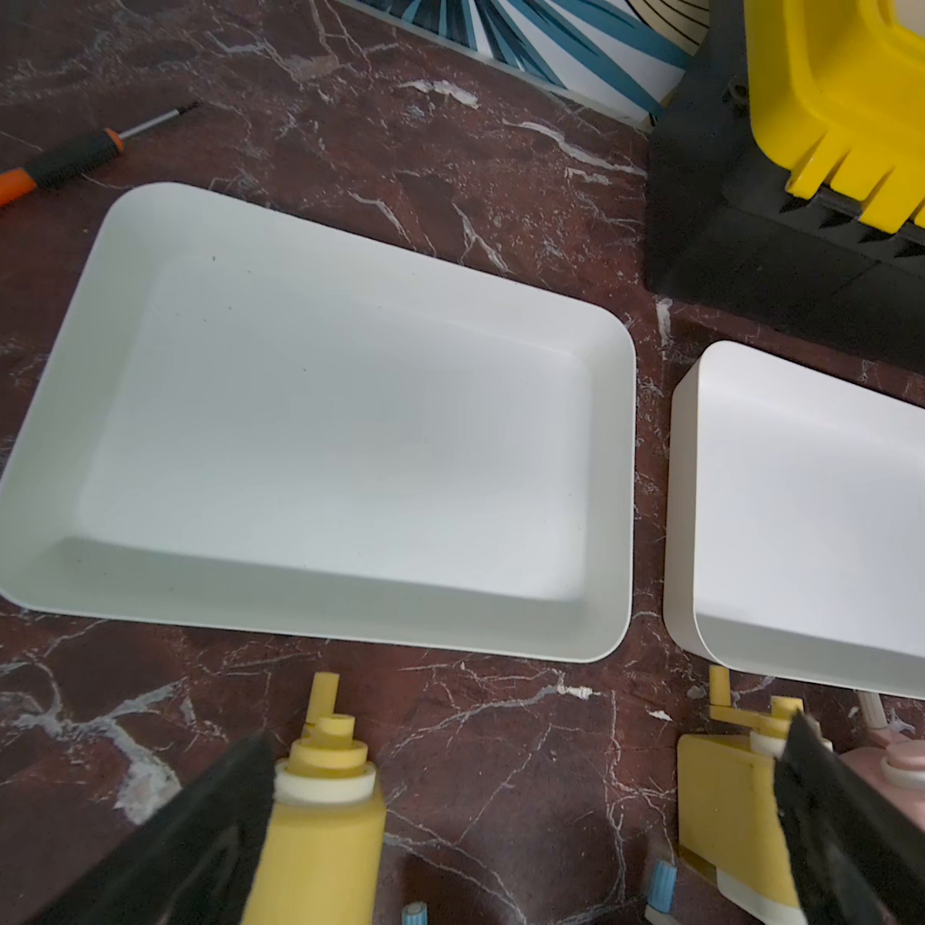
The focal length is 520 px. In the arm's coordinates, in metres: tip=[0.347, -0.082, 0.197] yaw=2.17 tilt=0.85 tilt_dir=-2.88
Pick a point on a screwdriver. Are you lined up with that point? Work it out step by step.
Screwdriver: at (84, 152)
Going straight down, the gripper lands at: (394, 687)
Offset right in the picture ≈ -0.178 m
Offset up in the picture ≈ 0.246 m
Picture right, in the arm's axes = (cos(yaw), sin(yaw)) = (cos(2.17), sin(2.17)) = (-0.564, 0.826)
Picture up, in the arm's axes = (-sin(yaw), cos(yaw)) = (-0.826, -0.564)
Move = offset right × picture right + offset up × picture up = -0.178 × (-0.564, 0.826) + 0.246 × (-0.826, -0.564) = (-0.103, -0.286) m
Target = tip + move = (0.347, -0.082) + (-0.103, -0.286) = (0.244, -0.368) m
Length of the move = √((-0.103)² + (-0.286)²) = 0.304 m
Lined up (within 0.02 m)? 0.304 ≥ 0.02, so no
